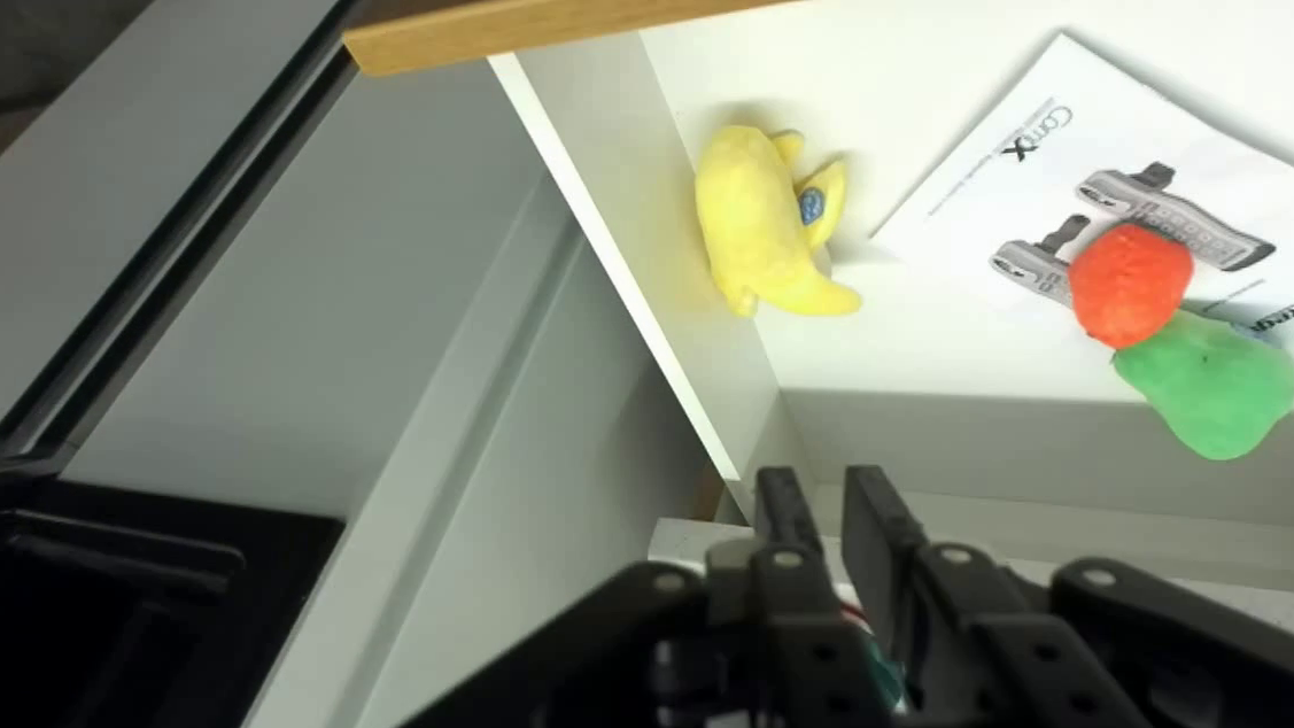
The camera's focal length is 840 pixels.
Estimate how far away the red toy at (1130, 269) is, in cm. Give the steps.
Physical size ~ 5.2 cm
Edges: (1100, 342), (1148, 230)
Size in pixels = sqrt((1148 - 1100)**2 + (342 - 230)**2) = 122 px
Distance = focal length * physical size / size in pixels = 840 * 5.2 / 122 = 35.8 cm
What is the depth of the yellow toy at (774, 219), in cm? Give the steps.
Physical size ~ 8.9 cm
Edges: (764, 134), (785, 309)
Size in pixels = sqrt((785 - 764)**2 + (309 - 134)**2) = 176 px
Distance = focal length * physical size / size in pixels = 840 * 8.9 / 176 = 42.5 cm
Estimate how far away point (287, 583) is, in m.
0.38
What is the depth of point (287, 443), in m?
0.46
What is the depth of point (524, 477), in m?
0.49
